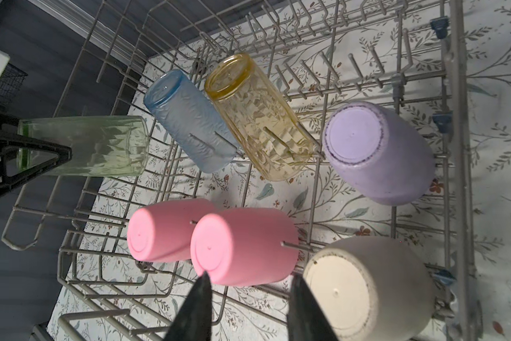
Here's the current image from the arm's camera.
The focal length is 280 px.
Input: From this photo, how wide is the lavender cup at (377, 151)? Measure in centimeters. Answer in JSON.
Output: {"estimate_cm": 6.2}
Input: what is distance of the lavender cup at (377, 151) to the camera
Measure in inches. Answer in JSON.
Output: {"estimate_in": 8.0}
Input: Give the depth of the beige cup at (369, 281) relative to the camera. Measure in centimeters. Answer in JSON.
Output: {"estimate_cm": 17.5}
